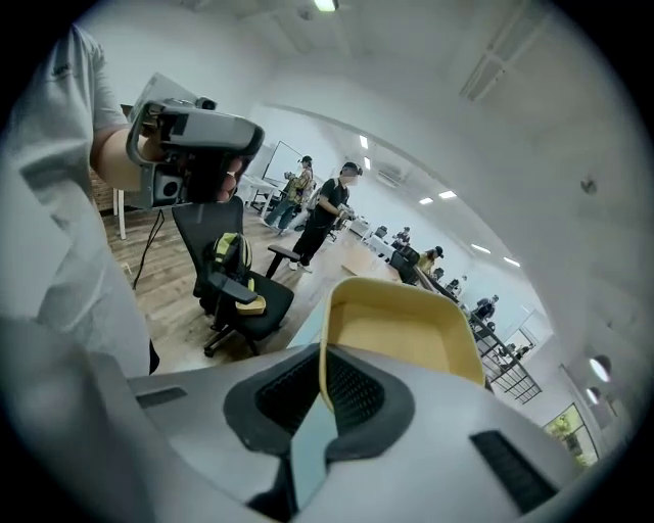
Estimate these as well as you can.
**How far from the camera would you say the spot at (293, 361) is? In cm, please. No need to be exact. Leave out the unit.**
8

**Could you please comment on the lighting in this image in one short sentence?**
The room is brightly lit, with several ceiling lights visible.

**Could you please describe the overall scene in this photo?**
This is a wide, fisheye-style view of a bright indoor room with white walls and a wood-look floor, where several people, some wearing dark caps, are standing or working. In the foreground there is a pale yellow, tray-like container near the gripper, and at the left a person in a light-coloured shirt is holding a grey and black device. A black office chair with a black and yellow item on its seat stands behind.

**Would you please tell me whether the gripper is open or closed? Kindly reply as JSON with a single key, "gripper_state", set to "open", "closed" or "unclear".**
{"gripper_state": "unclear"}

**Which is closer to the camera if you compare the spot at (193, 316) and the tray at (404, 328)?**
tray at (404, 328)

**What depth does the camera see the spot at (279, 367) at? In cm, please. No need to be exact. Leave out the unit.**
7

